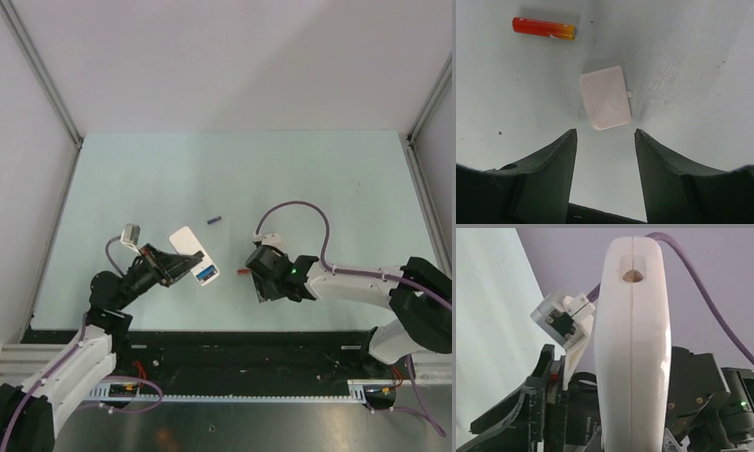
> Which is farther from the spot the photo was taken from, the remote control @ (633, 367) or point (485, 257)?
point (485, 257)
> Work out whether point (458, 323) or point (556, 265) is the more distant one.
point (556, 265)
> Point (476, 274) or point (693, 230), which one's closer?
point (476, 274)
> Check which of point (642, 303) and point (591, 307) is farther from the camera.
point (591, 307)
